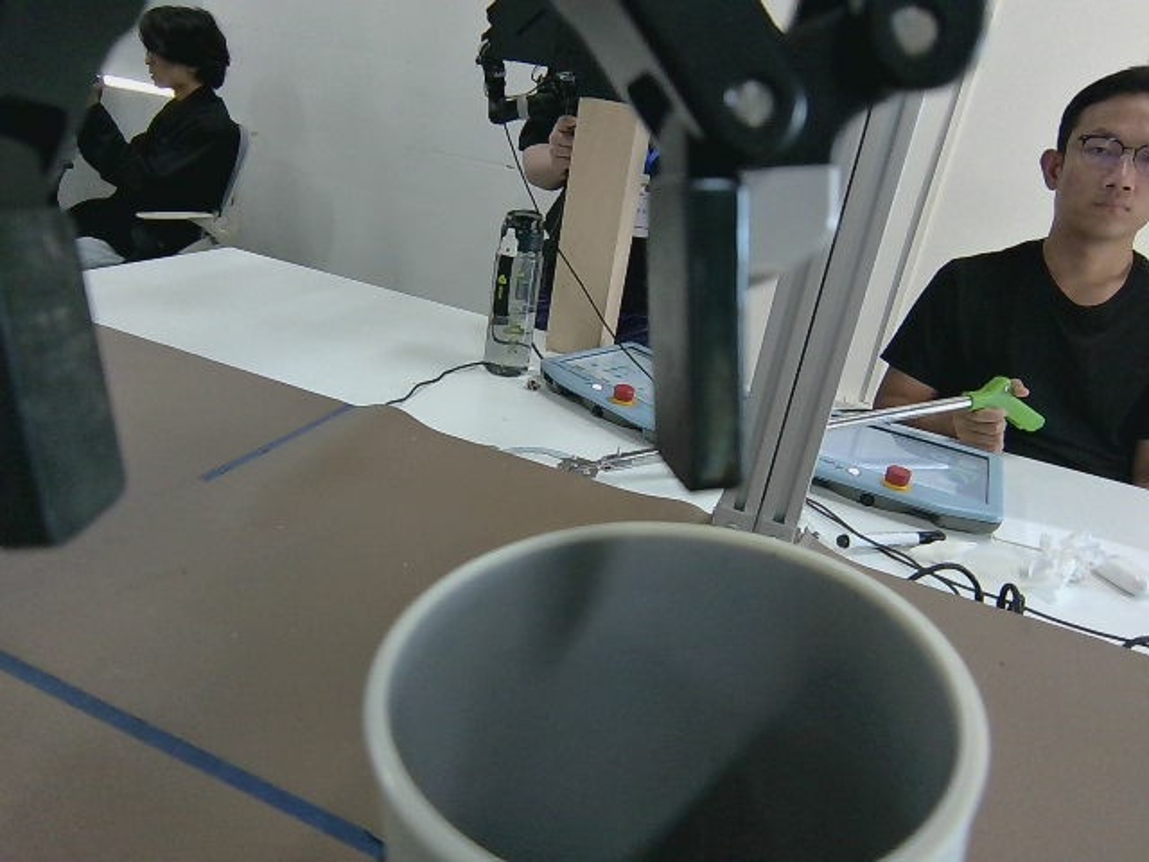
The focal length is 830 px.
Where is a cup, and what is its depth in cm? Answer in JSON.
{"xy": [604, 692], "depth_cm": 15.7}
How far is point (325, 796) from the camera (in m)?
0.390
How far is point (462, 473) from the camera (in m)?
0.707
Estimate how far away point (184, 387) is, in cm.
78.1
